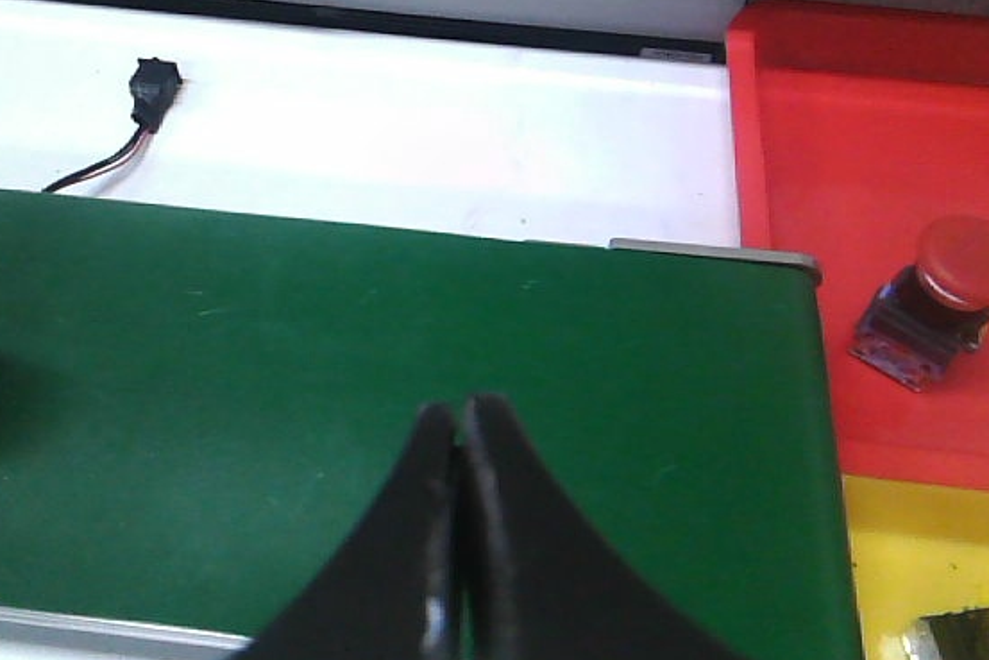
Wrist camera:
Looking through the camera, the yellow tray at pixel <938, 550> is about 34.0 cm away.
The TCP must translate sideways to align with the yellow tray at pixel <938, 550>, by 18.1 cm right.
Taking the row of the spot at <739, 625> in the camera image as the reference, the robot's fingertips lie above it.
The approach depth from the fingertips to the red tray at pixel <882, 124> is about 35.5 cm.
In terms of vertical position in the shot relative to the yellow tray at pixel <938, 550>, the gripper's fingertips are further up.
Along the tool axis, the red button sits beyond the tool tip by 20.2 cm.
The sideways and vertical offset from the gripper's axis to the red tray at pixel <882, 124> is 21.7 cm right and 3.9 cm down.
